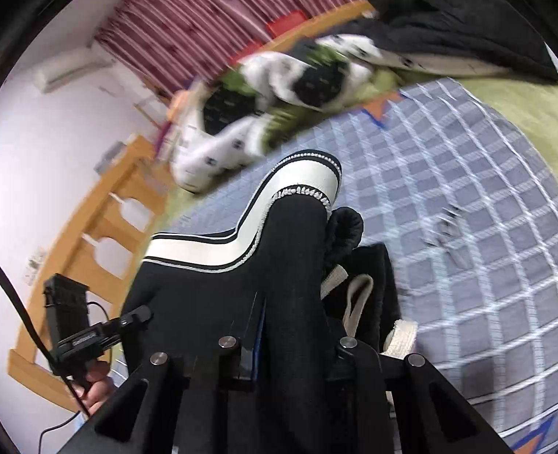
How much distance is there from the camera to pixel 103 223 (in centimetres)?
74.4

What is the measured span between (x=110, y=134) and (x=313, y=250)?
2143mm

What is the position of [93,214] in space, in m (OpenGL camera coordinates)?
(-0.778, 0.068, -0.709)

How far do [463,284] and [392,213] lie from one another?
0.406 ft

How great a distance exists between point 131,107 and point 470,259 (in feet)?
8.54

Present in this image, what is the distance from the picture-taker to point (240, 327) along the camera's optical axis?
8.8 cm

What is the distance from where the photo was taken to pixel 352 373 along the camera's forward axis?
0.06m

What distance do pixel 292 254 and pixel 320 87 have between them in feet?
1.55

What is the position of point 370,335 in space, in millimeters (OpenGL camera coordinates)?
(65, -77, -138)

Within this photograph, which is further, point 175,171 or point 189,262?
point 175,171

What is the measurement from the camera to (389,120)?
0.33m

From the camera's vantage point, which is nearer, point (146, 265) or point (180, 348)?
point (180, 348)

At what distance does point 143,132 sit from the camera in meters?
1.73

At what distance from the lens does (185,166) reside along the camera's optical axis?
620 millimetres

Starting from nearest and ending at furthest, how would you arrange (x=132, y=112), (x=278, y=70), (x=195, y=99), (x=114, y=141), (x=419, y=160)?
(x=419, y=160) → (x=278, y=70) → (x=195, y=99) → (x=114, y=141) → (x=132, y=112)

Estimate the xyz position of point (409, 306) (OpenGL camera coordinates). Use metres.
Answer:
(0.121, -0.073, -0.175)

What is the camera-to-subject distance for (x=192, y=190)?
30.22 inches

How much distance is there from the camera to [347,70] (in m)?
0.44

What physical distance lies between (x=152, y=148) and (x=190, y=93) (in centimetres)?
63.6

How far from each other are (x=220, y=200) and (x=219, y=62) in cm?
197.6

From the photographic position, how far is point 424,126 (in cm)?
27.4

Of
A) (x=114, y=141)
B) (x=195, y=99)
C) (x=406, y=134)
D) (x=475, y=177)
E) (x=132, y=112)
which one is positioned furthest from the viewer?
(x=132, y=112)
